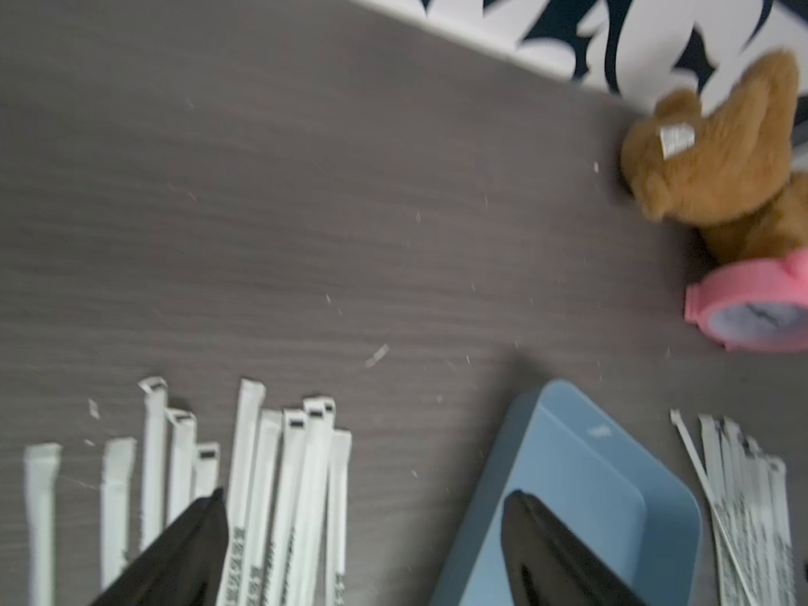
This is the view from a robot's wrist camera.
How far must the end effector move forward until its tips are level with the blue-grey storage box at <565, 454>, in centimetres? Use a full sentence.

The blue-grey storage box at <565, 454> lies ahead of the gripper tips, along the gripper axis, by 17.5cm.

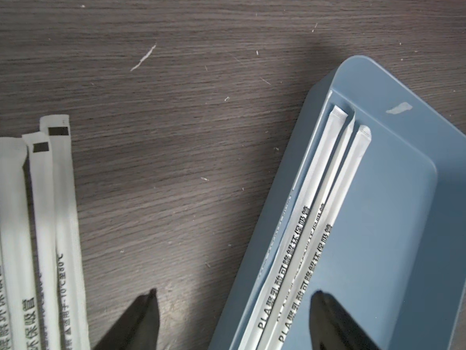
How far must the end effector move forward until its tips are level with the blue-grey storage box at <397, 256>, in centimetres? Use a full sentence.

The blue-grey storage box at <397, 256> lies ahead of the gripper tips, along the gripper axis, by 11.9cm.

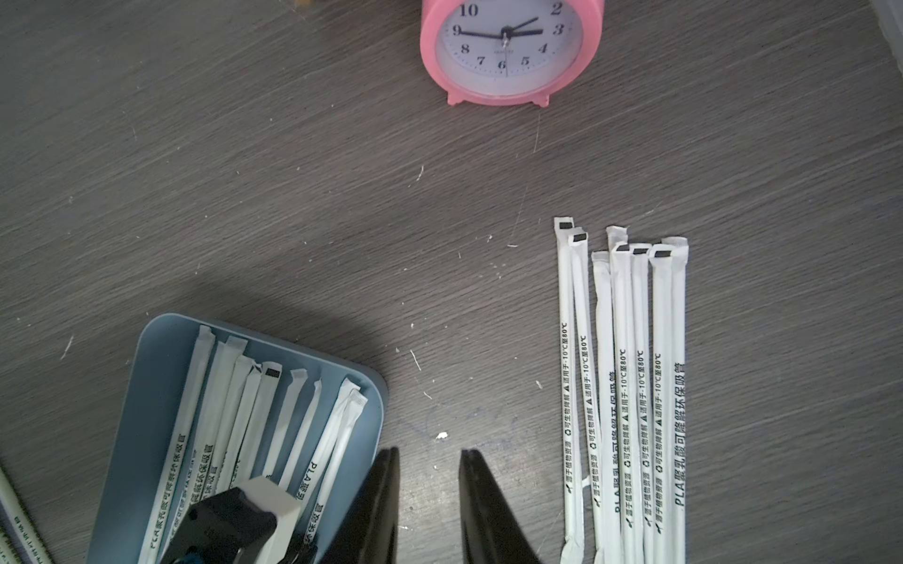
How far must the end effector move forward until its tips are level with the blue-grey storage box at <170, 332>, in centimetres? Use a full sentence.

The blue-grey storage box at <170, 332> lies ahead of the gripper tips, along the gripper axis, by 13.0cm.

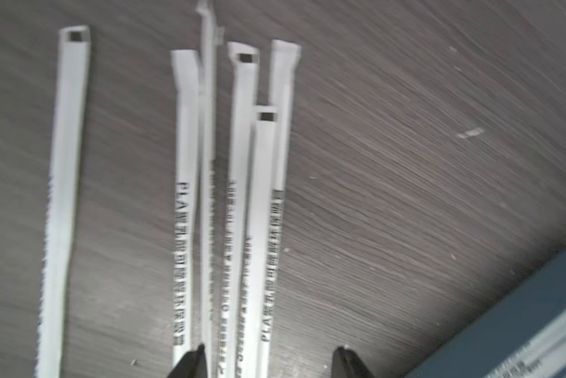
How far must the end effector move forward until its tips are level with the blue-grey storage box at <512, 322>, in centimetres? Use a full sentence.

The blue-grey storage box at <512, 322> lies ahead of the gripper tips, along the gripper axis, by 7.7cm.

